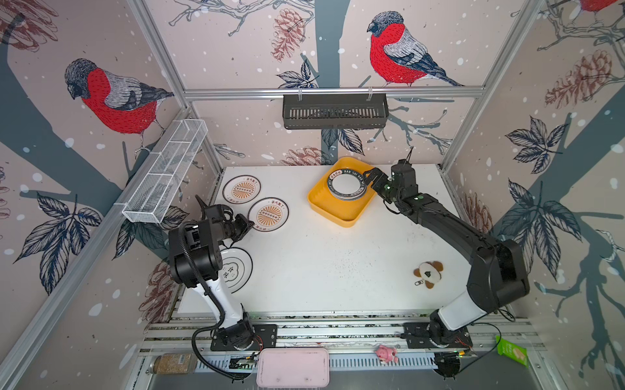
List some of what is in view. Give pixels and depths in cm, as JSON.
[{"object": "green rim plate", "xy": [342, 198], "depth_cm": 105.1}, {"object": "pink pig toy", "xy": [385, 355], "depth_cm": 68.8}, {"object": "black hanging wire basket", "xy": [310, 111], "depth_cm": 95.2}, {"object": "brown white plush toy", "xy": [430, 272], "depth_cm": 84.5}, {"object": "white wire mesh shelf", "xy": [156, 185], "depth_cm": 75.0}, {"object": "green snack packet", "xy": [520, 354], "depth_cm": 70.3}]
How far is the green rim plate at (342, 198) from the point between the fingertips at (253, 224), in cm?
40.4
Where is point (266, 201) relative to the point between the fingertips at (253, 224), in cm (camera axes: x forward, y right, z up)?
7.2, 4.2, 9.5
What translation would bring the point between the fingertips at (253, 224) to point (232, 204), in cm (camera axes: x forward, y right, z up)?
5.9, -11.1, 7.8
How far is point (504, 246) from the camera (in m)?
0.464
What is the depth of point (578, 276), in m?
0.610
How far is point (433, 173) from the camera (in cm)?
120.8
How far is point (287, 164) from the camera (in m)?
1.255
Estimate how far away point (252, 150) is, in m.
1.192
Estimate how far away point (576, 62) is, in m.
0.604
